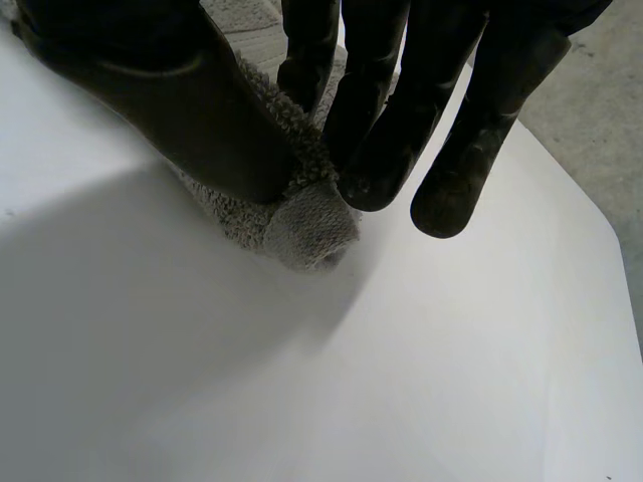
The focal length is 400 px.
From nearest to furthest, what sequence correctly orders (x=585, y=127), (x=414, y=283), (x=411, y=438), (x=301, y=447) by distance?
1. (x=301, y=447)
2. (x=411, y=438)
3. (x=414, y=283)
4. (x=585, y=127)

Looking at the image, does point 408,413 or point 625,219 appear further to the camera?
point 625,219

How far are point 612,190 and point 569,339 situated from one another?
13.95 inches

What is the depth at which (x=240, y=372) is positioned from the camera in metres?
0.15

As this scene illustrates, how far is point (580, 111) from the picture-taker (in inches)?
21.05

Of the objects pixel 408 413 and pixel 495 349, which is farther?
pixel 495 349

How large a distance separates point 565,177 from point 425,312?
45.6cm

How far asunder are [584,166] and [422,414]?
532 millimetres

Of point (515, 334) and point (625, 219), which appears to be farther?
point (625, 219)

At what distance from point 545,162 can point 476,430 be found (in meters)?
0.44

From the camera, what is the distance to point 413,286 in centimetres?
23.2

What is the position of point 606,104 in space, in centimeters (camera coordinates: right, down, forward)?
(38.1, -17.5, 51.8)

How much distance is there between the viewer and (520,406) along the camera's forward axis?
24.8cm

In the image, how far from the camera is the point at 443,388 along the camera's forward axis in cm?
21.3

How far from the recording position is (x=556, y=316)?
1.076 ft

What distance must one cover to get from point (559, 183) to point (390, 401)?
0.47 metres

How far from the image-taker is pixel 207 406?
13.5cm

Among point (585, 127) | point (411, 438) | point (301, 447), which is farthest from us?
point (585, 127)

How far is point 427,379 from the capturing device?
20.8 centimetres

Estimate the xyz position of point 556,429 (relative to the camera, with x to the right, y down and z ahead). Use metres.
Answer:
(0.158, 0.128, 0.261)

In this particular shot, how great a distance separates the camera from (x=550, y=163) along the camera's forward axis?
0.54m

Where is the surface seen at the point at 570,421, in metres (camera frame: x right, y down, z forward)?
(0.178, 0.130, 0.277)

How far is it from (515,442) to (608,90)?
1.616 ft
